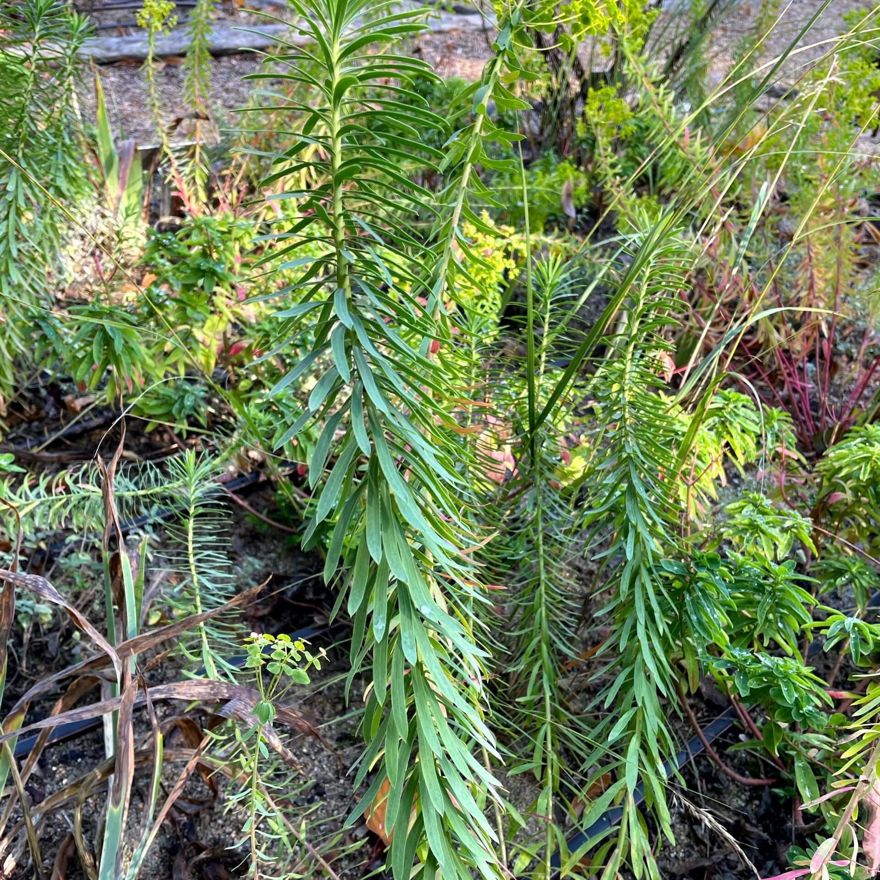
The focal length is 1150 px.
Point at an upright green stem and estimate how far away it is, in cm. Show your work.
Pixel: (462, 194)
Endpoints: (425, 347), (502, 51)
Size in the image = √((502 − 425)² + (347 − 51)²) = 306 px
Real size ≈ 22.4 cm
Distance = focal length × real size / size in the image = 1150 × 22.4 / 306 = 84.2 cm
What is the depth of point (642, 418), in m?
0.94
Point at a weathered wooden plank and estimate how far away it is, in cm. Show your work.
Pixel: (239, 41)
Endpoints: (80, 51), (481, 19)
Size in the image = √((481 − 80)² + (51 − 19)²) = 402 px
Real size ≈ 77.0 cm
Distance = focal length × real size / size in the image = 1150 × 77.0 / 402 = 220.3 cm
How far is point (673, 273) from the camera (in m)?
0.96
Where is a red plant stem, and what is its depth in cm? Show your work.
Pixel: (713, 750)
Endpoints: (675, 683), (755, 785)
Size in the image = √((755 − 675)² + (785 − 683)²) = 130 px
Real size ≈ 10.6 cm
Distance = focal length × real size / size in the image = 1150 × 10.6 / 130 = 93.8 cm
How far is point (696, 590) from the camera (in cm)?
87.1
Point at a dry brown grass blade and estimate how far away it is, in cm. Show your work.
Pixel: (176, 791)
Endpoints: (143, 848), (209, 734)
Size in the image = √((209 − 143)² + (848 − 734)²) = 132 px
Real size ≈ 9.2 cm
Distance = focal length × real size / size in the image = 1150 × 9.2 / 132 = 80.2 cm
